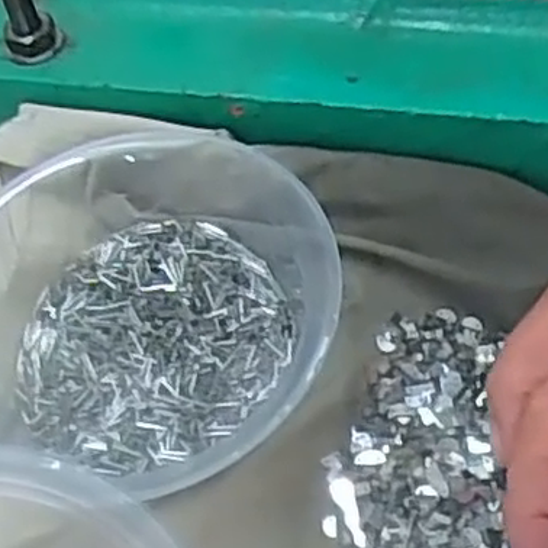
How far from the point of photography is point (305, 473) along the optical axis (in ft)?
0.910

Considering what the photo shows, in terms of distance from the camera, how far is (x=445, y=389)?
28.1 centimetres

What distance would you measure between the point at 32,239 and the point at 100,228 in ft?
0.079

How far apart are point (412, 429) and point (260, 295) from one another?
66 millimetres

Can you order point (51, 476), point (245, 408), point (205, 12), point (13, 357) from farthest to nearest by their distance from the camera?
point (205, 12) → point (13, 357) → point (245, 408) → point (51, 476)

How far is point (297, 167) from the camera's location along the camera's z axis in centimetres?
31.3

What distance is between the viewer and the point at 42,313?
1.030 feet

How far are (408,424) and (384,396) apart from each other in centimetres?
1.2

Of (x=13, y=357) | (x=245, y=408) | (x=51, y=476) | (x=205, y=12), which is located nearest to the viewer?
(x=51, y=476)

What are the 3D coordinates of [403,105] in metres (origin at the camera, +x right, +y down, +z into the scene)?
(0.042, -0.055, 0.311)

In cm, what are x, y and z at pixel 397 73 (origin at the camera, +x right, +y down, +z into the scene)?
(4.1, -6.7, 32.1)

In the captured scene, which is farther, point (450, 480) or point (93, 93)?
point (93, 93)

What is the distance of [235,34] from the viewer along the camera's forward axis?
0.338 metres

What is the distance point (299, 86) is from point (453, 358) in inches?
4.14

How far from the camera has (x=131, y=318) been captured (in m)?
0.304

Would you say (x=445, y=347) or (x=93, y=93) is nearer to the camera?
(x=445, y=347)

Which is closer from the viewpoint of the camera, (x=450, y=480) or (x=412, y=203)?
(x=450, y=480)

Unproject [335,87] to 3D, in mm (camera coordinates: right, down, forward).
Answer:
(20, -61, 317)

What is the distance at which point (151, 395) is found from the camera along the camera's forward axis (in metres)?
0.284

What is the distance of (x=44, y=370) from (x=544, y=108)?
17.9 cm

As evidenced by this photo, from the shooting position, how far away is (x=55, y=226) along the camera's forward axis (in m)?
0.334

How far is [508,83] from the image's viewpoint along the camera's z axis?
31.3 centimetres
